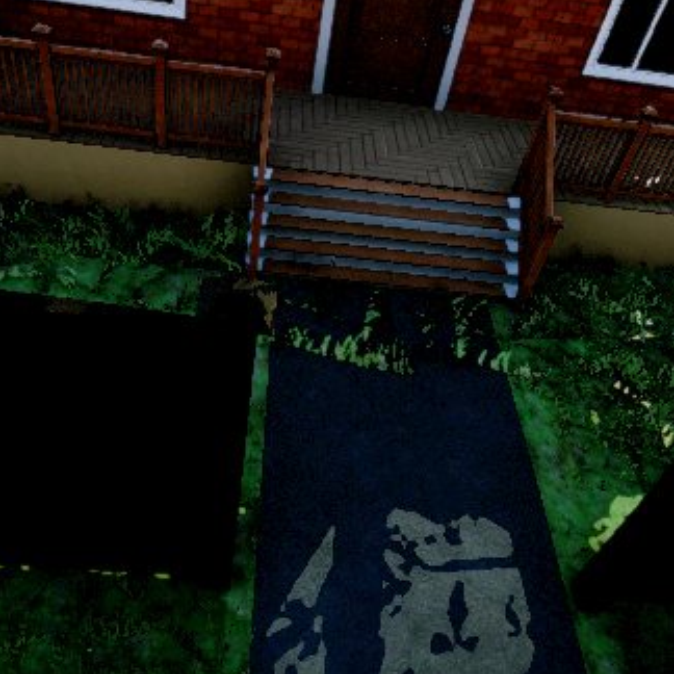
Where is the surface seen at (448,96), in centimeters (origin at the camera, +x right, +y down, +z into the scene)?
(144, -313, 882)

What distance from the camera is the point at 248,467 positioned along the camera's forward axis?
17.3ft

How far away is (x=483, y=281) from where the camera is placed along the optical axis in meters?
7.36

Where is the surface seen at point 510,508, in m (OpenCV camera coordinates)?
(1.39, 1.39, 5.39)

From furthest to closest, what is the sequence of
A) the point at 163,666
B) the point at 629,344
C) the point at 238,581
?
the point at 629,344 → the point at 238,581 → the point at 163,666

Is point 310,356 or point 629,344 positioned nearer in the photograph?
point 310,356

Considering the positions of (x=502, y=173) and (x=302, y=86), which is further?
(x=302, y=86)

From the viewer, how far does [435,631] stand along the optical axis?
460 centimetres

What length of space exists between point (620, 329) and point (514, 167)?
2.28m

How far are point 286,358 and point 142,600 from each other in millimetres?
2500

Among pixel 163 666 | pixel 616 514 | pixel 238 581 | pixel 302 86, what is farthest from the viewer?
pixel 302 86

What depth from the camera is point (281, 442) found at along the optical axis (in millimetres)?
5488

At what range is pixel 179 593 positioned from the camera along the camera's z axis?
4.49 m

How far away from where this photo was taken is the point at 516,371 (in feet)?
21.6

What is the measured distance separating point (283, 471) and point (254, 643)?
1.35 metres

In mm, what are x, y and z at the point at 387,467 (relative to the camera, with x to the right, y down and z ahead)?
(413, 1081, 5485)

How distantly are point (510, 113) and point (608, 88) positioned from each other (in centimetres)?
125

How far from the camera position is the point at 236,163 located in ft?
23.5

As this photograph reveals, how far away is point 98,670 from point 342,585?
1682 mm

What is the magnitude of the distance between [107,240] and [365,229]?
8.96 ft

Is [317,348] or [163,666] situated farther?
[317,348]

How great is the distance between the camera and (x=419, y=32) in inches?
327

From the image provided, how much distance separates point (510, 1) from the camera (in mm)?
8055
